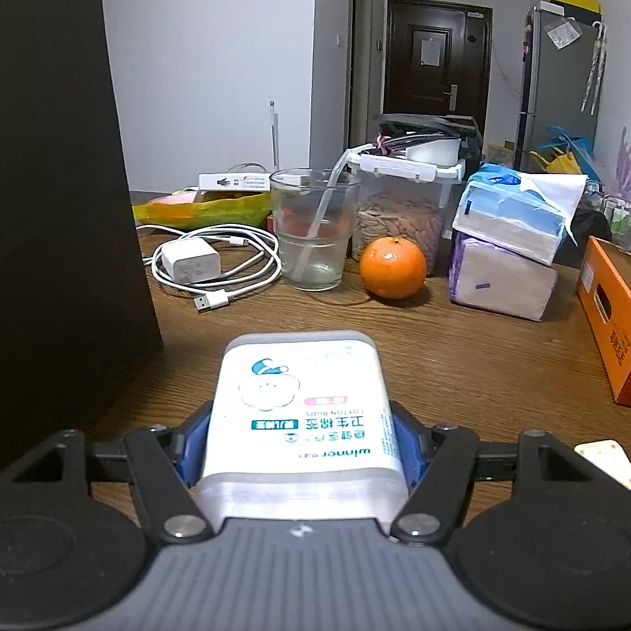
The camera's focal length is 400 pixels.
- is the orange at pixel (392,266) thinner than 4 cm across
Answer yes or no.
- no
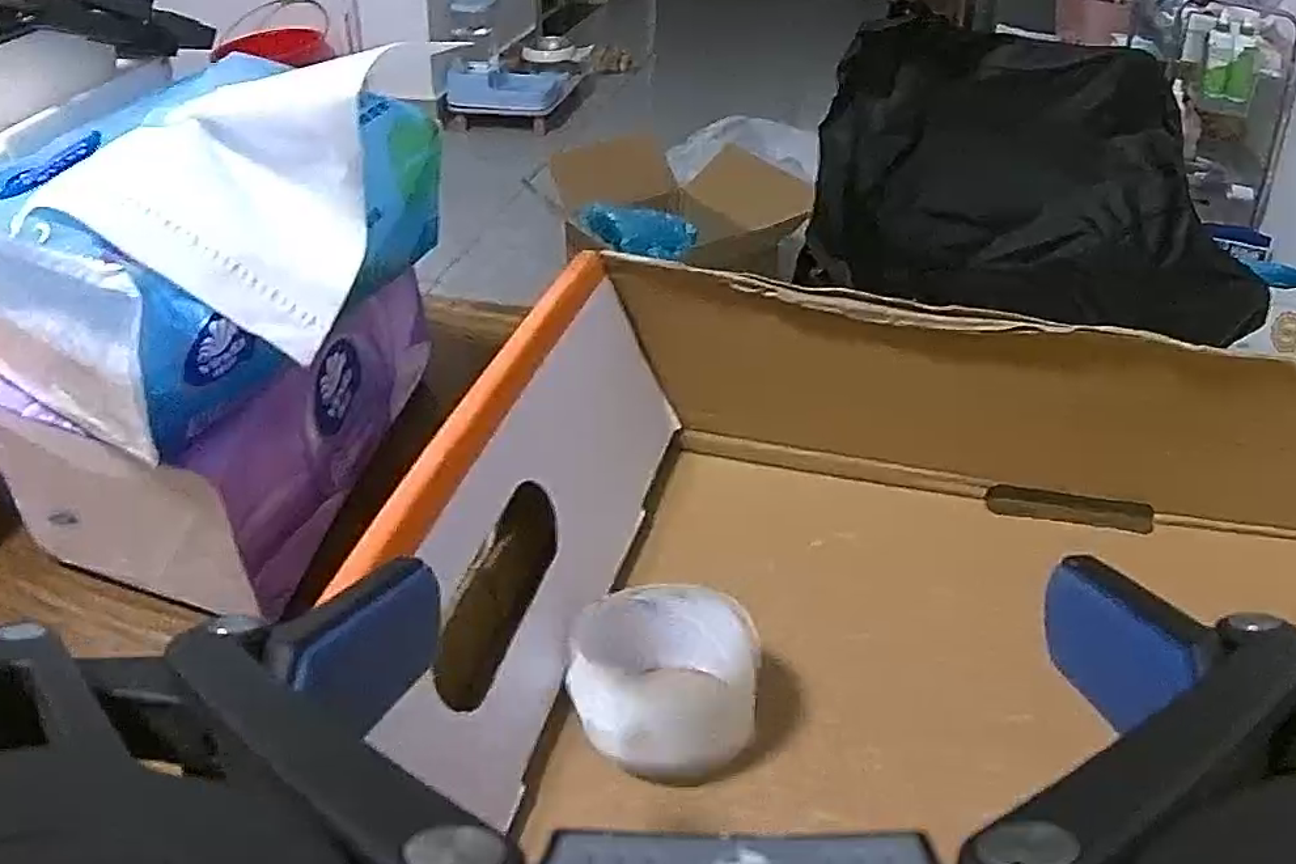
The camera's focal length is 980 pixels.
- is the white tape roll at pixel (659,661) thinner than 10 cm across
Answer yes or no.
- yes
